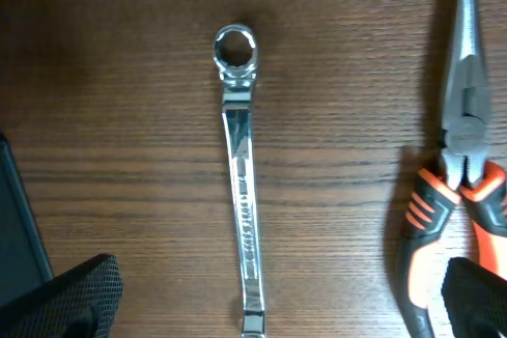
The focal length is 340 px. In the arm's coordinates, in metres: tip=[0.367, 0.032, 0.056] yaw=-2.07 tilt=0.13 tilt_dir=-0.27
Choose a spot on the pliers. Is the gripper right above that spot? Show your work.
Pliers: pixel (472, 180)
Spot straight below the gripper: (285, 183)
Gap right in the image ~ 0.077 m
Gap up in the image ~ 0.010 m
Image right, in the arm's axes = (cos(yaw), sin(yaw)) = (cos(-2.07), sin(-2.07)) = (-0.479, -0.878)
Image up, in the arm's axes = (-sin(yaw), cos(yaw)) = (0.878, -0.479)
Move = gap right * image right + gap up * image up = 0.077 * (-0.479, -0.878) + 0.010 * (0.878, -0.479) = (-0.028, -0.072) m
New position = tip + move = (0.367, 0.032) + (-0.028, -0.072) = (0.339, -0.040) m
Distance to move = sqrt((-0.028)**2 + (-0.072)**2) = 0.077 m
Lined up (within 0.02 m)? 0.077 >= 0.02, so no
